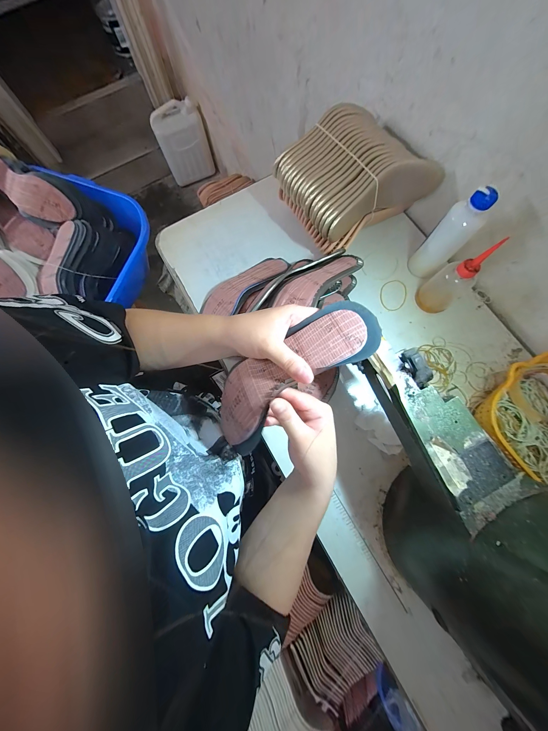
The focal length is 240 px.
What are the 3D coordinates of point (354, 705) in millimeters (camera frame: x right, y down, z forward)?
(277, 1172, 840)

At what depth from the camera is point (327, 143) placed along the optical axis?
428 mm

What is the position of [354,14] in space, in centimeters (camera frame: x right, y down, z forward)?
(14.1, -61.4, 42.7)

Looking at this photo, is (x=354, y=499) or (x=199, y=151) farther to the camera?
(x=199, y=151)

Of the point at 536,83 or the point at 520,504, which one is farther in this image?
the point at 536,83

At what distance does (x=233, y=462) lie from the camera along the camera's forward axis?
12.93 inches

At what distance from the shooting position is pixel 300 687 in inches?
28.53

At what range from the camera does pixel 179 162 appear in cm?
142.5

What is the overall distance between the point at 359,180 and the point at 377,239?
0.14 meters

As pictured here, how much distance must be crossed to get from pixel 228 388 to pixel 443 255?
45.4 cm

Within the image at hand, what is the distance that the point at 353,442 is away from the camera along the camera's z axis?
1.473 ft

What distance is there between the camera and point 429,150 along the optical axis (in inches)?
17.22

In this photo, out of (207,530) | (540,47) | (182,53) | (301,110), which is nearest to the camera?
(207,530)

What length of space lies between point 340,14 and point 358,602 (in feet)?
3.38

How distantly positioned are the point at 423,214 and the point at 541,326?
0.33 metres

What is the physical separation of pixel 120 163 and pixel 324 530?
211.7 cm

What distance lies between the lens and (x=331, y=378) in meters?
0.41

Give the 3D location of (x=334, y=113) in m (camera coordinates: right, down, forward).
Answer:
(0.107, -0.450, 0.435)

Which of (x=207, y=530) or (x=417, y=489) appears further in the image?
(x=417, y=489)

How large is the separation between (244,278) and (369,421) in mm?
367

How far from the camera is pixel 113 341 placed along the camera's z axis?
0.33 metres

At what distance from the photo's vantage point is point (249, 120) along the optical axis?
3.191 ft

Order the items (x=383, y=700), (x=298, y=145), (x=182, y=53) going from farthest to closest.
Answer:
(x=182, y=53) > (x=383, y=700) > (x=298, y=145)
